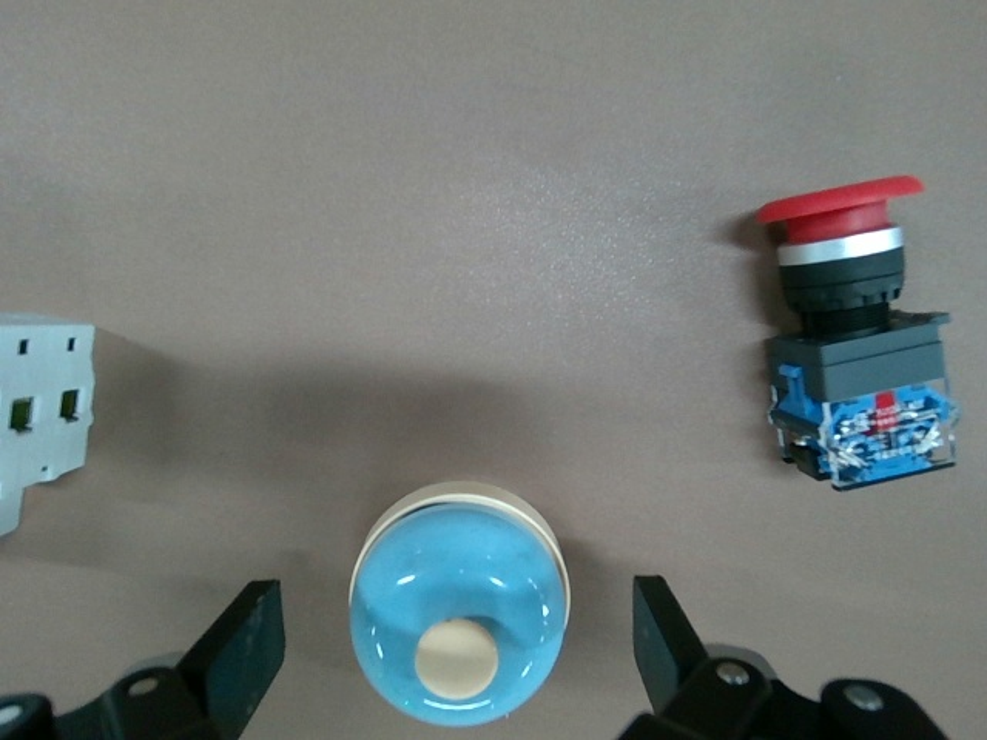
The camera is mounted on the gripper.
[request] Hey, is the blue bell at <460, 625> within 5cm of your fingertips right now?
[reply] yes
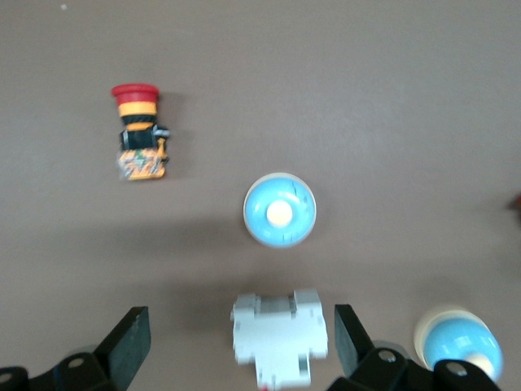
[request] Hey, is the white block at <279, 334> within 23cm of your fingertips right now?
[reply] yes
